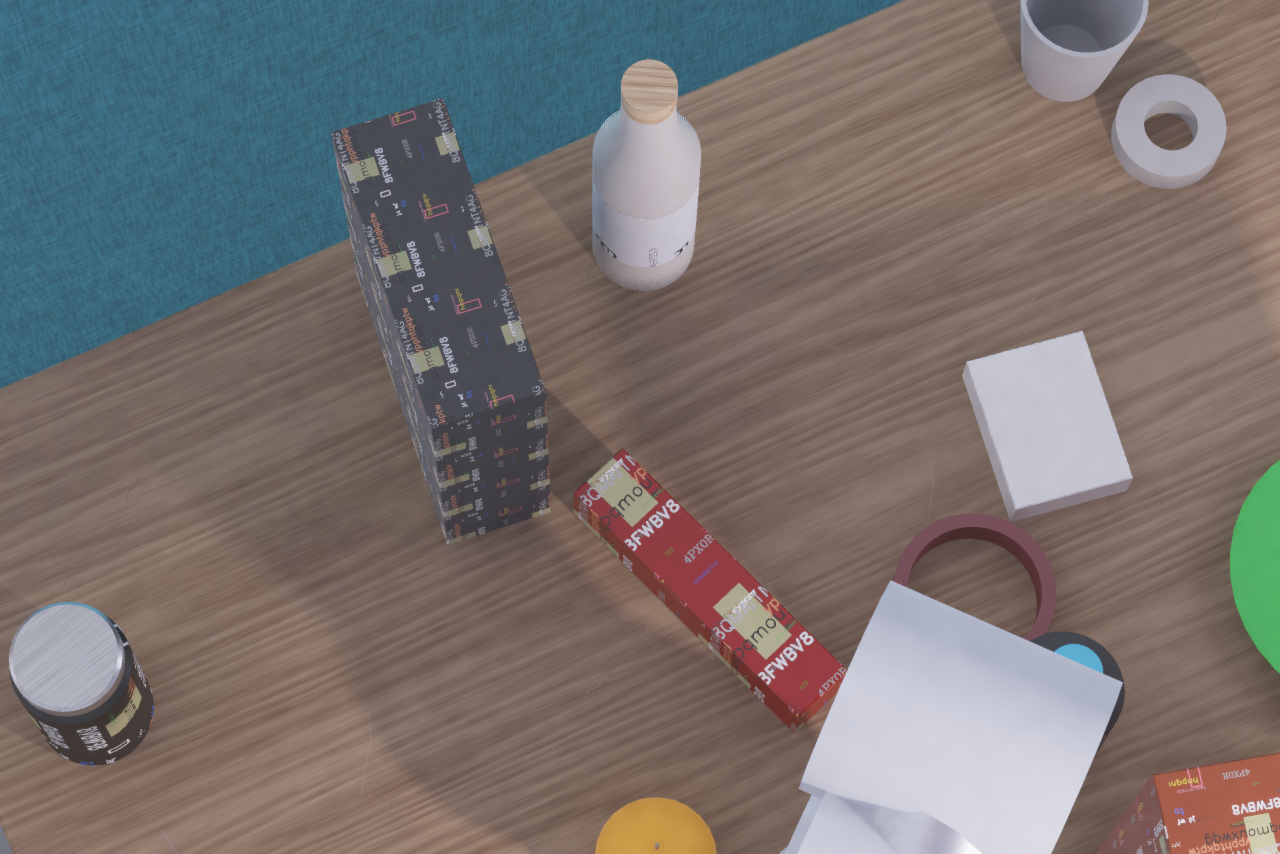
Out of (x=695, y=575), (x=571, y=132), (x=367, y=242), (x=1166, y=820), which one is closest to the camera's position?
(x=1166, y=820)

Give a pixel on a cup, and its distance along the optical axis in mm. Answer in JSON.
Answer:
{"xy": [1075, 43], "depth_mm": 2100}

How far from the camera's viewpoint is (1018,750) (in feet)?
5.01

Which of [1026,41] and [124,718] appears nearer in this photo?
[124,718]

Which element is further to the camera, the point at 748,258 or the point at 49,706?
the point at 748,258

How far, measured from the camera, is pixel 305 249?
9.889 feet

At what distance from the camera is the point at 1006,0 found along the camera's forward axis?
2112mm

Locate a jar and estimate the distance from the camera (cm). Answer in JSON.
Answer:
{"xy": [81, 683], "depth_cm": 184.4}

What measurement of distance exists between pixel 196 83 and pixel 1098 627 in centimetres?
93.9

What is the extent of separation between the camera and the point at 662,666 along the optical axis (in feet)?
6.50

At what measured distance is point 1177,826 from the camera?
1.69m

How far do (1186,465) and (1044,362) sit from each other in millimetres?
103

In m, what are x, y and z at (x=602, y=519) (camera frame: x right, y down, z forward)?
(-0.021, 0.052, 1.964)

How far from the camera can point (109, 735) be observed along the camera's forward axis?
190.2cm

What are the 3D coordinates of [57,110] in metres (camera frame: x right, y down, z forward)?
(-0.425, -0.231, 2.555)

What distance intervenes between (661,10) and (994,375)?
952 millimetres

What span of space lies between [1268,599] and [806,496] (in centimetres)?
26.9

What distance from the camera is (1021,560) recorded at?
199.9cm

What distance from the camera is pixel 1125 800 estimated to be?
1961 millimetres
